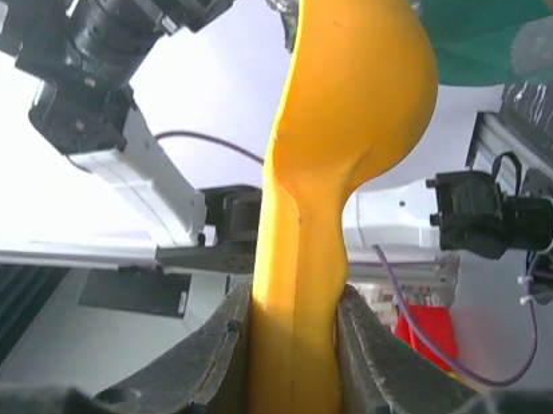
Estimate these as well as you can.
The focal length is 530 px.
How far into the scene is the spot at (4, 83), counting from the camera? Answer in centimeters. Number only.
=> 83.5
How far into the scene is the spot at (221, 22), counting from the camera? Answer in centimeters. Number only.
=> 78.5
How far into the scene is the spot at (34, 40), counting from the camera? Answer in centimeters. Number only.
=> 36.4
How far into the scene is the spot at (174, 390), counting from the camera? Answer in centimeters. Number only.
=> 7.5
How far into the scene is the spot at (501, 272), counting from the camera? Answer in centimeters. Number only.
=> 72.6
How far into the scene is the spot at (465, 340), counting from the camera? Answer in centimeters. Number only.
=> 85.0
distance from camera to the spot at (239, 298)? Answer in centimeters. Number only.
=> 12.8
